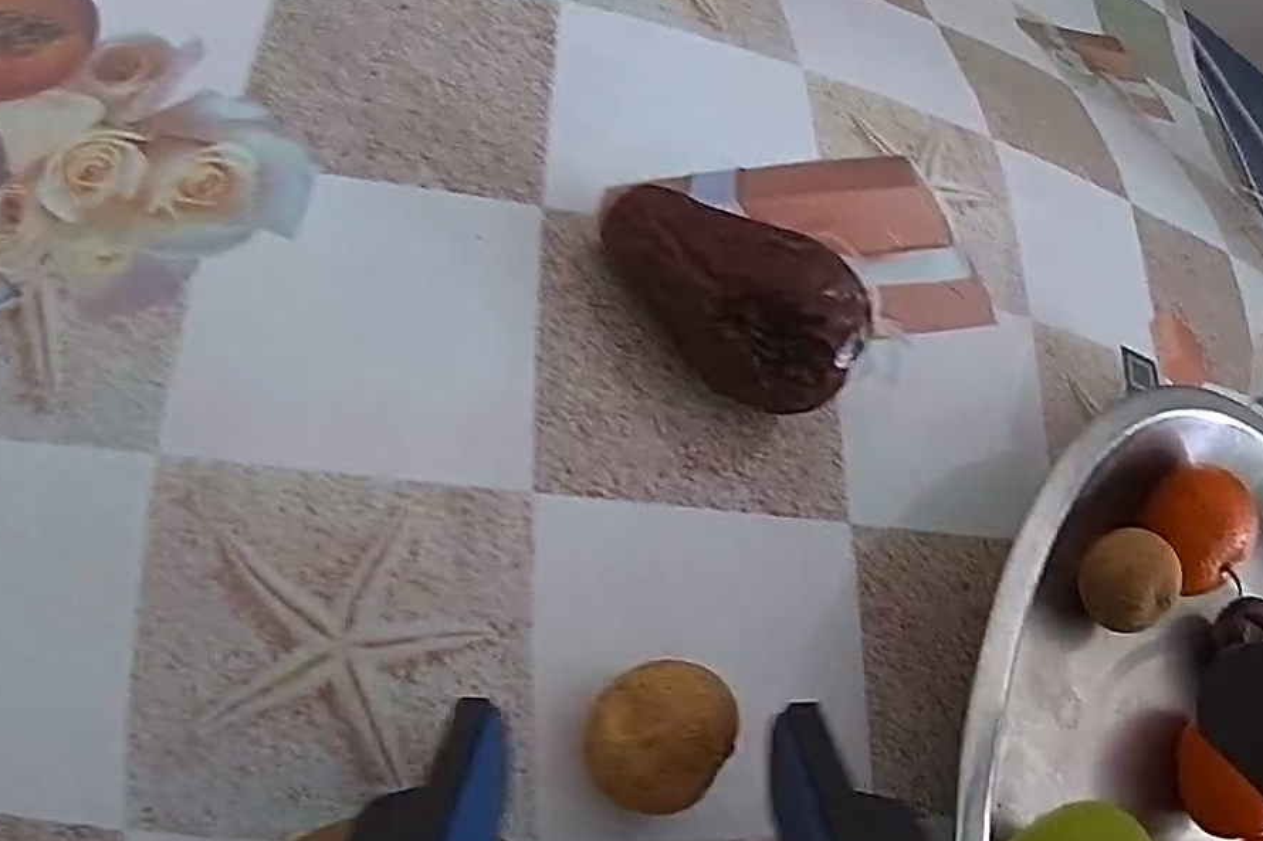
Input: What is the depth of the orange seen at (1201,508) relative to the small yellow-brown fruit seen at (666,725), as seen from the camera: farther or closer?
Output: Farther
Input: For a robot that picked up the small yellow-brown fruit seen at (666,725), which way would it carry it to reach the orange seen at (1201,508), left or right in the frame?
Output: Right
Input: In this photo, would you say the orange seen at (1201,508) is down or up from the small yellow-brown fruit seen at (666,725)?
Output: Up
Input: Does the width of the small yellow-brown fruit seen at (666,725) fall short of 40mm?
Output: Yes
